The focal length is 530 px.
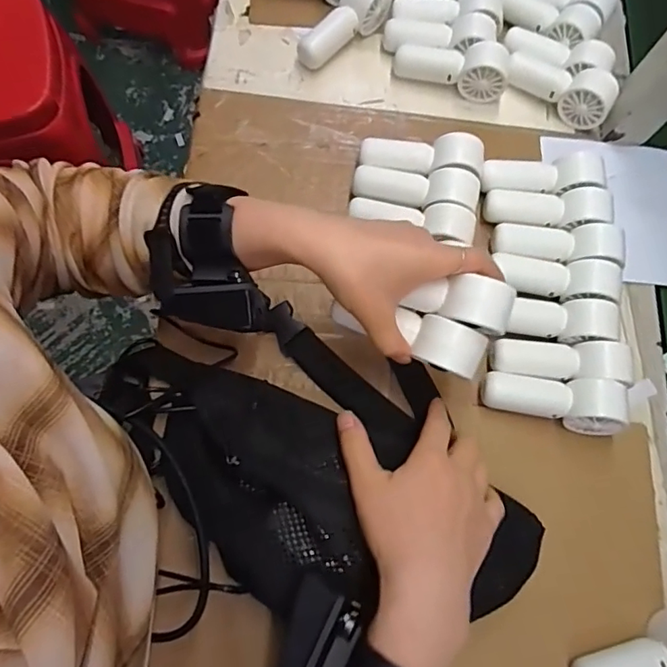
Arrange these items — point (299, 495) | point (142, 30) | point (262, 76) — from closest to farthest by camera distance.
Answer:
point (299, 495) < point (262, 76) < point (142, 30)

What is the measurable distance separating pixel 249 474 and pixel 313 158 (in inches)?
12.03

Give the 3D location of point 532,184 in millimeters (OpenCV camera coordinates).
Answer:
(181, -135, 480)

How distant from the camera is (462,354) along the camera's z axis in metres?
0.352

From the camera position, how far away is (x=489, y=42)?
50.2 centimetres

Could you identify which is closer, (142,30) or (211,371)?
(211,371)

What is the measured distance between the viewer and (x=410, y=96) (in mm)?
533

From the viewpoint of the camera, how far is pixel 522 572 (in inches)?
14.62

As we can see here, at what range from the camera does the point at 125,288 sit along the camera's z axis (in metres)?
0.374

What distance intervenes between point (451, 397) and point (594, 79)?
344 millimetres

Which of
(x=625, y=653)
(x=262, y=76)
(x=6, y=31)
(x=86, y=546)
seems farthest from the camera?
(x=6, y=31)

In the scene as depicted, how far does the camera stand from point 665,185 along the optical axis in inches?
20.87

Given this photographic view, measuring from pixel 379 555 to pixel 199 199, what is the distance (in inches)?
9.44

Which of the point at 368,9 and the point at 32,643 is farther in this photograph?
the point at 368,9

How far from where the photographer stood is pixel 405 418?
0.420 metres

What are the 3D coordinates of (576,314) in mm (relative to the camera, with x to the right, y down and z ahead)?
(201, -16, 437)

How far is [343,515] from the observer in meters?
0.324

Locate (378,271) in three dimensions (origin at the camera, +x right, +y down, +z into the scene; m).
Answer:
(0.029, -0.040, 0.338)

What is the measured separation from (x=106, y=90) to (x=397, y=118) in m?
1.090

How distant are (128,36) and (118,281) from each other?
49.44 inches

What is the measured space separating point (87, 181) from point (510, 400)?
1.145 ft

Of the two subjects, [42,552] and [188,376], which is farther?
[188,376]

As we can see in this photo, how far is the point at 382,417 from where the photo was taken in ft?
1.359
